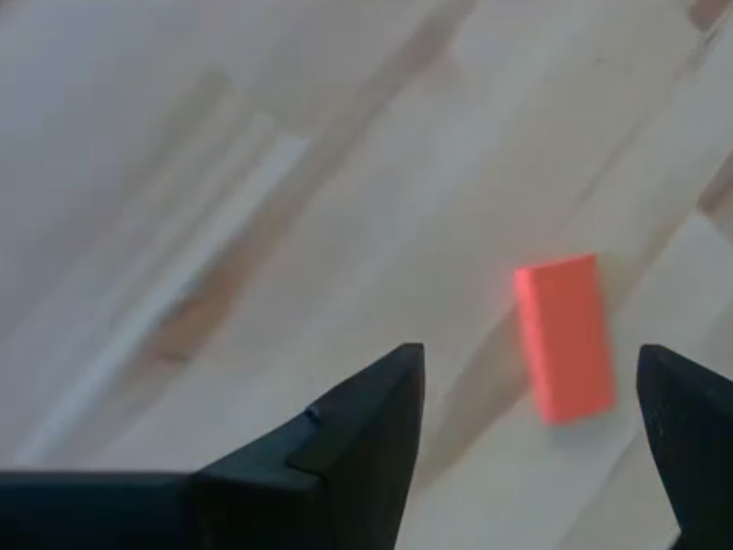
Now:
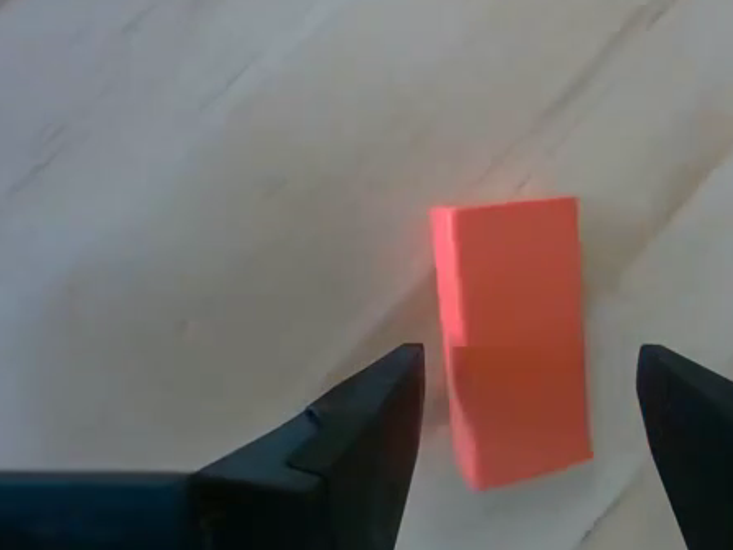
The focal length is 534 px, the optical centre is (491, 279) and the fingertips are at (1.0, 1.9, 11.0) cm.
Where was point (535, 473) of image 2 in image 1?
[584, 415]
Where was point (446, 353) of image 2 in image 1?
[528, 352]
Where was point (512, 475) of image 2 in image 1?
[571, 416]
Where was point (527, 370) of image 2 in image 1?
[575, 356]
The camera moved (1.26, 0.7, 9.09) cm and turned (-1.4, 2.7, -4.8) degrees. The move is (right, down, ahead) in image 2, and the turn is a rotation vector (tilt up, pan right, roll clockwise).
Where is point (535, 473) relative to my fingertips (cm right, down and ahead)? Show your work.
Match in image 1: (584, 415)
Lens distortion: small
Without the rotation = (584, 415) rotated by (1.4, -2.7, 4.8) degrees = (547, 407)
Parallax in y = 407 − 473 = -66 px
Pixels from centre = 407 − 279 = 128 px
Depth = (focal length × move down − pixels from centre × move ahead) / parallax = (534 × 0.7 − 128 × 9.09) / (-66) = (373.8 − 1163.52) / (-66) = -789.72 / (-66) = 12.0 cm
Right of the camera = (x − centre x) × depth / focal length = (535 − 491) × 12.0 / 534 = 1.0 cm
Down from the camera = (y − centre y) × depth / focal length = (473 − 279) × 12.0 / 534 = 4.4 cm
From the fingertips = (right, down, depth) − fingertips = (1.0, 4.4, 12.0) − (1.0, 1.9, 11.0) = (0.0, 2.5, 1.0) cm
Would the fingertips close on that exact spot? no
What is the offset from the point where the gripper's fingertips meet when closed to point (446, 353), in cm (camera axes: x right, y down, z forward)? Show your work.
Match in image 1: (528, 352)
Lens distortion: small
Without the rotation = (528, 352) rotated by (1.4, -2.7, 4.8) degrees = (497, 340)
Parallax in x = 497 − 446 = 51 px
Pixels from centre = 497 − 491 = 6 px
Depth = (focal length × move right − pixels from centre × move ahead) / parallax = (534 × 1.26 − 6 × 9.09) / 51 = (672.84 − 54.54) / 51 = 618.3 / 51 = 12.1 cm
Right of the camera = (x − centre x) × depth / focal length = (446 − 491) × 12.1 / 534 = -1.0 cm
Down from the camera = (y − centre y) × depth / focal length = (353 − 279) × 12.1 / 534 = 1.7 cm
From the fingertips = (right, down, depth) − fingertips = (-1.0, 1.7, 12.1) − (1.0, 1.9, 11.0) = (-2.0, -0.2, 1.1) cm
Would the fingertips close on that exact spot? maybe
